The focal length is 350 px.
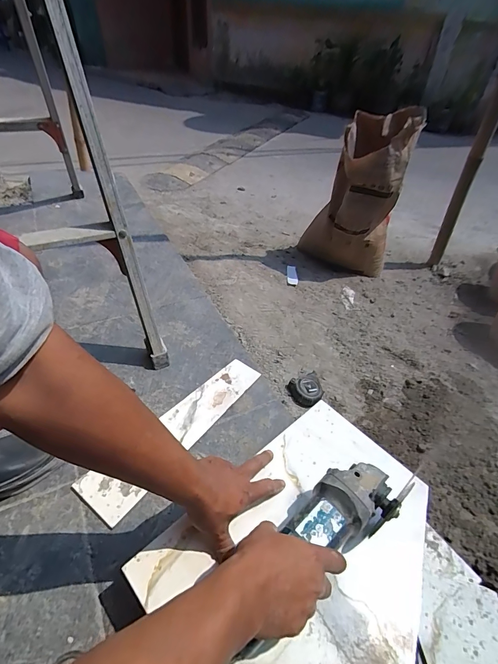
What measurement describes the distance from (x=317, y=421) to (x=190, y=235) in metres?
1.118

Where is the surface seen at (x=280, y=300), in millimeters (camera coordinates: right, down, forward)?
(101, -100, 1098)

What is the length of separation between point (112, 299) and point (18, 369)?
0.749m

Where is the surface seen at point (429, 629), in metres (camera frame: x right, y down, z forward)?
(0.230, 0.380, 0.442)

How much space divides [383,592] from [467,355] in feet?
2.753

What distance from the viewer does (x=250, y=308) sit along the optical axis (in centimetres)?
102.7

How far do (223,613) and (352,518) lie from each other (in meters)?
0.207

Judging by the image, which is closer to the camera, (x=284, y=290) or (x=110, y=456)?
(x=110, y=456)

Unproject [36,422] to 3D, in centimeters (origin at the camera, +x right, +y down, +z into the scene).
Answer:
(-16.8, 7.2, 27.5)

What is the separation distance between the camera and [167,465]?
352 mm

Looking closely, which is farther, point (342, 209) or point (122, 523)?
point (342, 209)

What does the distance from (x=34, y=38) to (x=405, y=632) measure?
1.654 meters

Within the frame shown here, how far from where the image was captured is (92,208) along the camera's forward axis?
145.5 cm

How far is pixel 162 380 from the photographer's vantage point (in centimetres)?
75.6

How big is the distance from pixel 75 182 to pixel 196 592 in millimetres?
1565

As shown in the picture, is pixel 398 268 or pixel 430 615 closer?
pixel 430 615

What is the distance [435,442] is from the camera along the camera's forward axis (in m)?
0.758

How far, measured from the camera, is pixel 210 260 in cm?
130.6

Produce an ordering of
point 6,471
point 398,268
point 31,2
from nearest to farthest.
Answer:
point 6,471
point 31,2
point 398,268

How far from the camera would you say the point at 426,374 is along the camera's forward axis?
3.120ft

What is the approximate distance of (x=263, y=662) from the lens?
1.225 ft

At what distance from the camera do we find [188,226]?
1567mm

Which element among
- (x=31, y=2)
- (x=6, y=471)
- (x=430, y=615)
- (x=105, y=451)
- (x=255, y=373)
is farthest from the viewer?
(x=31, y=2)
